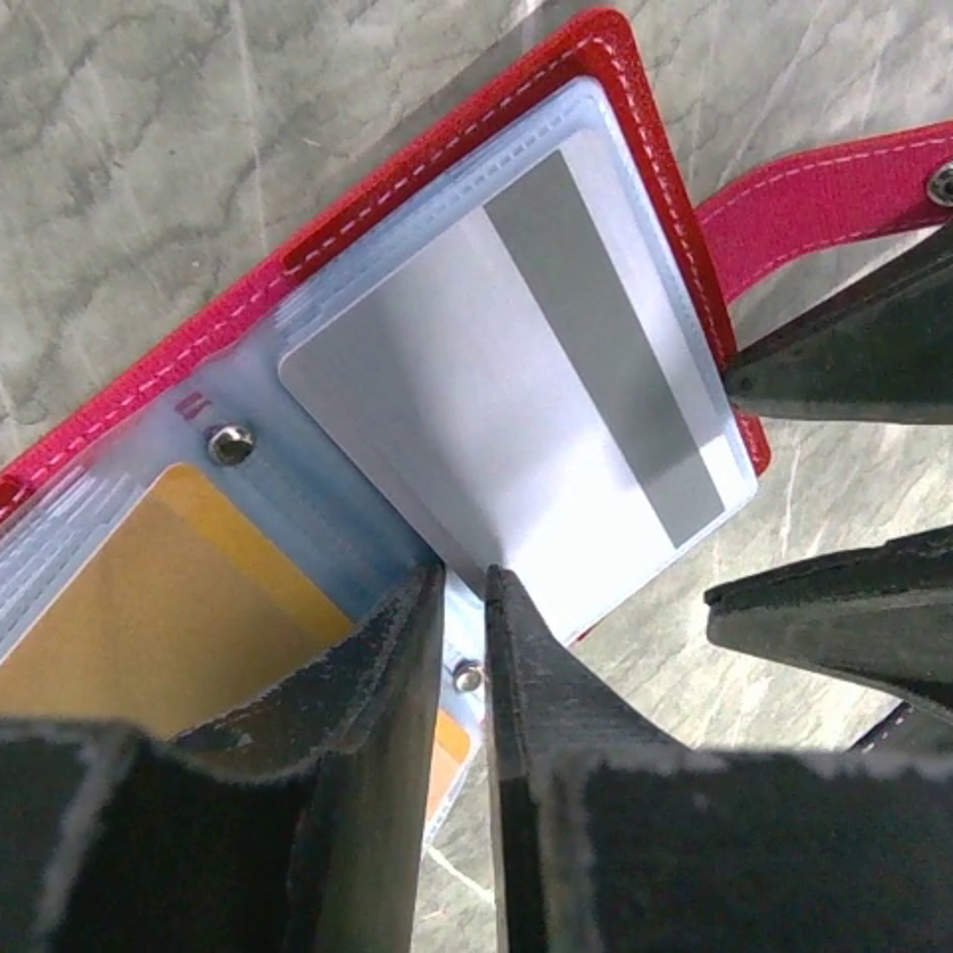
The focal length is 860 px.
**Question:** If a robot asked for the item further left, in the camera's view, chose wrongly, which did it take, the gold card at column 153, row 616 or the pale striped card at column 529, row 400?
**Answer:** the pale striped card

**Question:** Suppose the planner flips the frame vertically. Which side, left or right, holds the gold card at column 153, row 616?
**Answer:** left

